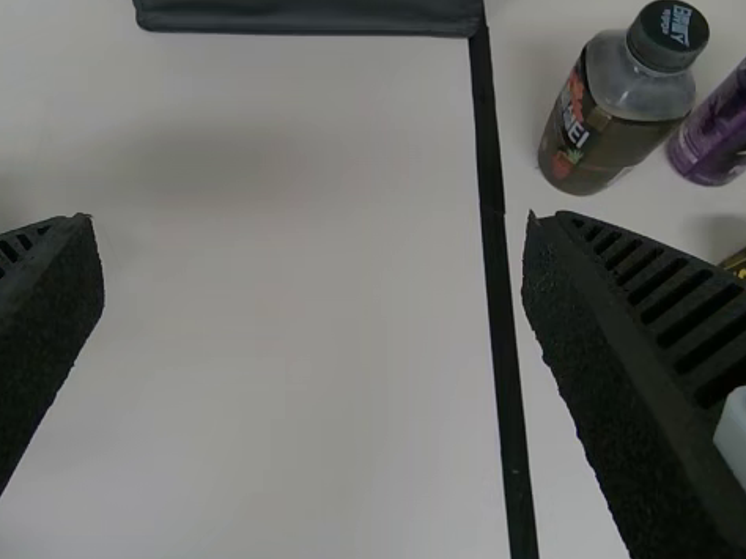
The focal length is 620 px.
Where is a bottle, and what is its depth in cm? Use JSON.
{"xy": [627, 93], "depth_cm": 36.9}
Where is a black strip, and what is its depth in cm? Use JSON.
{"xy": [487, 128], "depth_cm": 50.7}
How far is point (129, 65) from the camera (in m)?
0.53
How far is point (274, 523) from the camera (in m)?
0.38
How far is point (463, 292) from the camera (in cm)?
44.8
